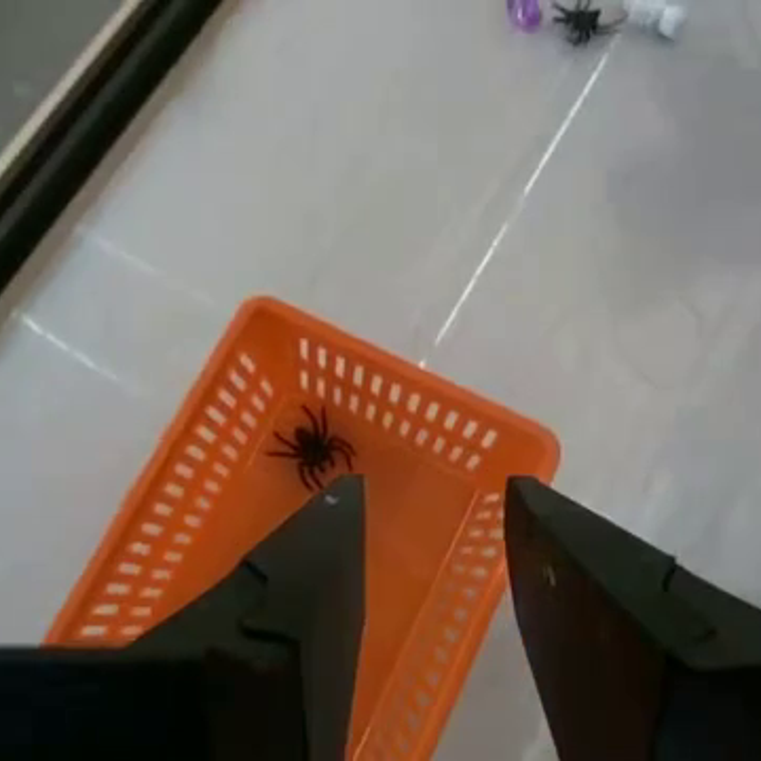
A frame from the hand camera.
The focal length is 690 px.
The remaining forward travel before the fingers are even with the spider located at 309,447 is 14 centimetres.
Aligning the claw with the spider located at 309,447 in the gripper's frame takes 4 centimetres to the left and 6 centimetres down.
